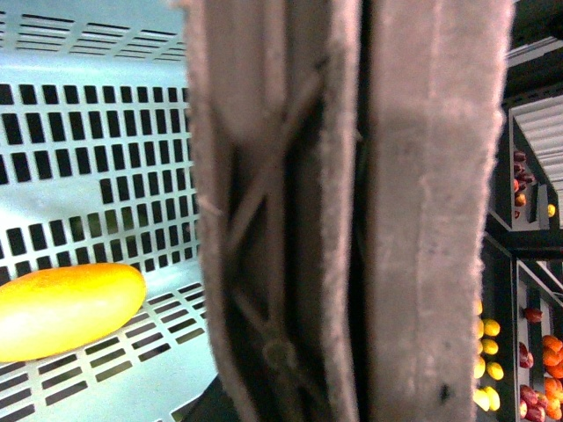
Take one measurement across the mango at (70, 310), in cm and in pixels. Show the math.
Physical span ≈ 5.6 cm
Endpoints: (65, 267), (76, 347)
Span in pixels = sqrt((76 - 65)^2 + (347 - 267)^2) = 81 px
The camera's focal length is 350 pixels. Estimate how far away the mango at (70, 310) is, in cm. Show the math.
Distance = focal length * physical span / span in pixels = 350 * 5.6 / 81 = 24.2 cm
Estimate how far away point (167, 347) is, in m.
0.263
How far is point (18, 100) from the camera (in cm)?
22.8
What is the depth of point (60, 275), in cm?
24.3
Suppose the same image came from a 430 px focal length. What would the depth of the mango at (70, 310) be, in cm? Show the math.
Distance = focal length * physical span / span in pixels = 430 * 5.6 / 81 = 29.7 cm
